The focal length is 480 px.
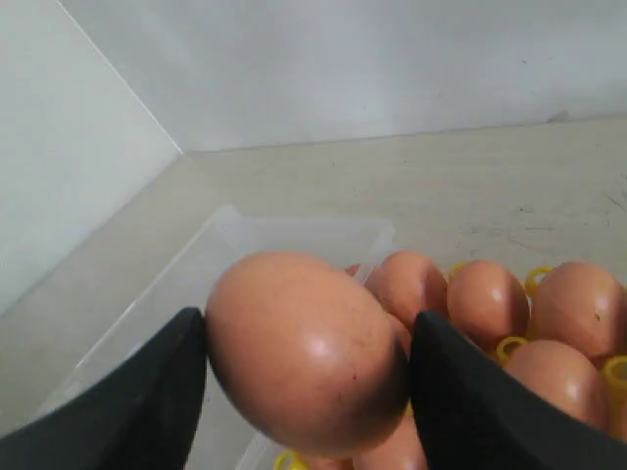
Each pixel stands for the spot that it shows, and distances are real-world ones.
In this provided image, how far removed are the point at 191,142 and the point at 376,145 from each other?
508 millimetres

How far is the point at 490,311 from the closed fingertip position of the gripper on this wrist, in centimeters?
16.0

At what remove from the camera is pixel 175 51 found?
769mm

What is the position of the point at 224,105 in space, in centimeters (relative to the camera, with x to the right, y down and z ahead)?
(-14.4, -18.2, 80.0)

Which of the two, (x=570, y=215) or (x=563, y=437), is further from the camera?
(x=570, y=215)

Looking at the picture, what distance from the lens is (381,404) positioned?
0.077 meters

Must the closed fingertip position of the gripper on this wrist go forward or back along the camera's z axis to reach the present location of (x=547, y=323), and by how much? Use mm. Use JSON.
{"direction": "forward", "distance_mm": 107}

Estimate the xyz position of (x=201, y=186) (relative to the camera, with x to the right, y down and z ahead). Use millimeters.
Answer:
(-197, -51, 860)

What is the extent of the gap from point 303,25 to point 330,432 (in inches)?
21.45

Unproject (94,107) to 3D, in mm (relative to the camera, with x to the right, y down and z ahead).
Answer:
(-427, -212, 956)

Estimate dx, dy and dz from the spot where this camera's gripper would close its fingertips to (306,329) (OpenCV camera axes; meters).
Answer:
(-0.001, -0.008, -0.021)

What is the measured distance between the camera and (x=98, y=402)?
0.251 feet

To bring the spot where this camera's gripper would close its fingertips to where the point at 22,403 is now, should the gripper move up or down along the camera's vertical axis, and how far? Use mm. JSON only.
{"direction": "down", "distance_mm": 192}

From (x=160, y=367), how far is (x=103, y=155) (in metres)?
0.982

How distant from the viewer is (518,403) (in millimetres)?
77

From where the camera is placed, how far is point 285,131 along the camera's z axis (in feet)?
2.436

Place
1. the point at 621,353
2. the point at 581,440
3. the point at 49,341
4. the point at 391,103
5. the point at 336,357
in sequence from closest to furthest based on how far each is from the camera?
the point at 581,440 < the point at 336,357 < the point at 621,353 < the point at 391,103 < the point at 49,341

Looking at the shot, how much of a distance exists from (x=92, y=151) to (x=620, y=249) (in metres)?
0.918

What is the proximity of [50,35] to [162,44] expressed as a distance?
0.267 m

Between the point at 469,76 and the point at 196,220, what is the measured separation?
1.475 feet

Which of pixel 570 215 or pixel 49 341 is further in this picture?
pixel 49 341

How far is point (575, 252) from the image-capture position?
324 mm

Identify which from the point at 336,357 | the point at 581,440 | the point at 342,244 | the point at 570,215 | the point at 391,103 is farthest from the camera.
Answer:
the point at 391,103

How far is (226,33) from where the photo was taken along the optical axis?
25.79 inches

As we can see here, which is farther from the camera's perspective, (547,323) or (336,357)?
(547,323)

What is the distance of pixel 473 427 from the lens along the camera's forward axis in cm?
8.1

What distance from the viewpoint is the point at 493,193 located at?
417 mm
